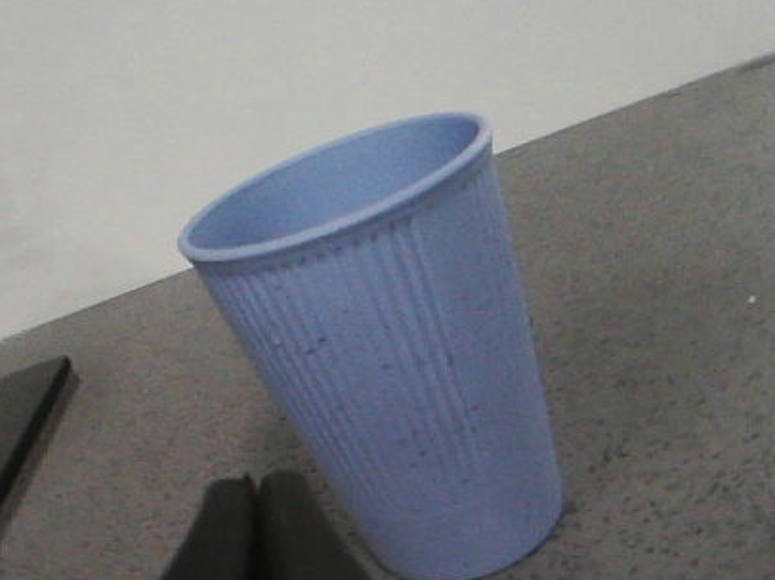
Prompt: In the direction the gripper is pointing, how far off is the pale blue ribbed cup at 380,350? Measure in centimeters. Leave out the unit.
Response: 8.9

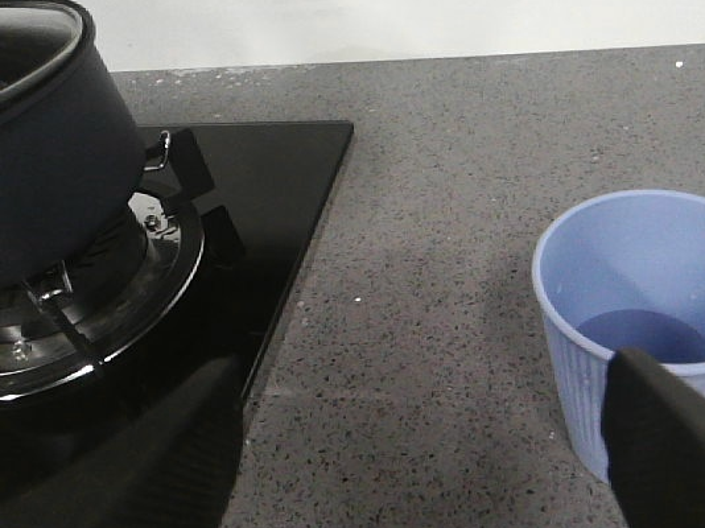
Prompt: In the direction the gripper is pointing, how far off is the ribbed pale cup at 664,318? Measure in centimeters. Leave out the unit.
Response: 14.1

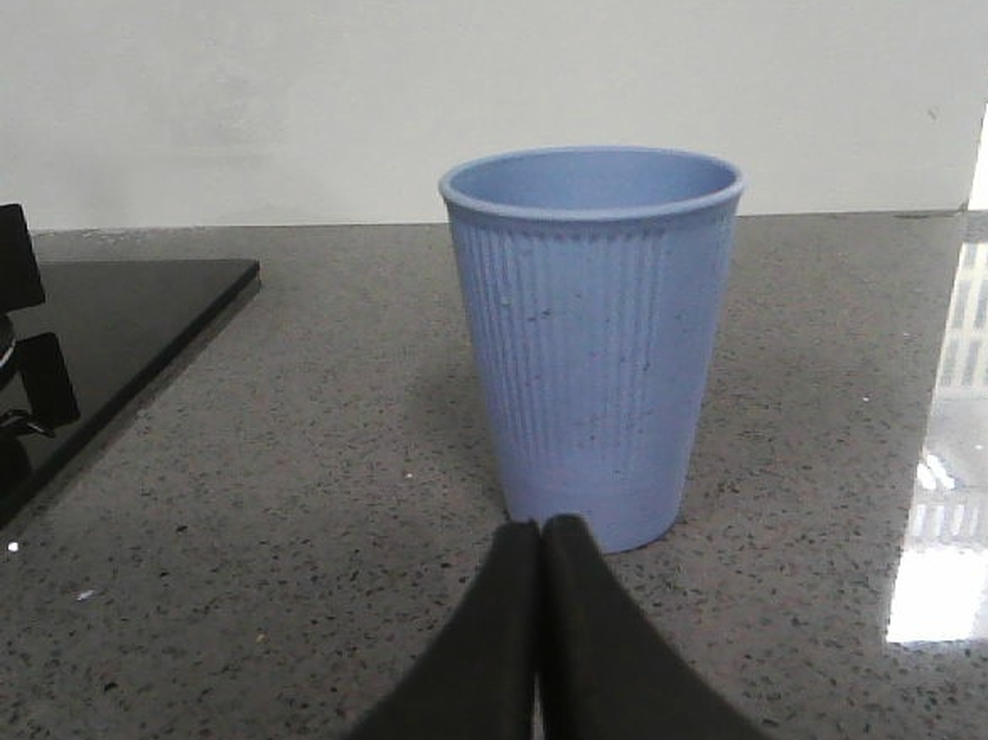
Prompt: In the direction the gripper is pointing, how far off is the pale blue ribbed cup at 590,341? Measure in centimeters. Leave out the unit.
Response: 9.2

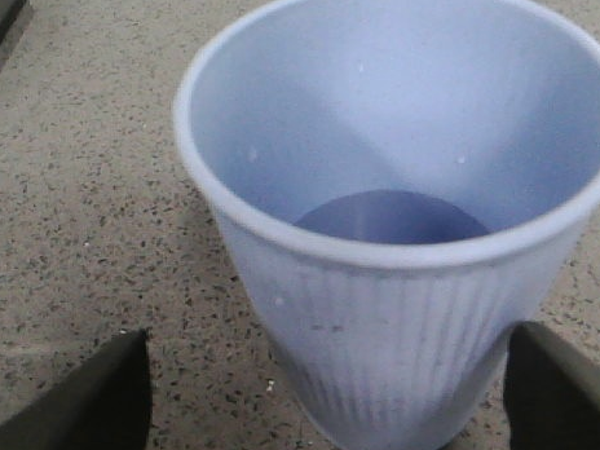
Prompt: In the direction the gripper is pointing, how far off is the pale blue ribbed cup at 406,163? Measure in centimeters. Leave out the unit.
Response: 6.7

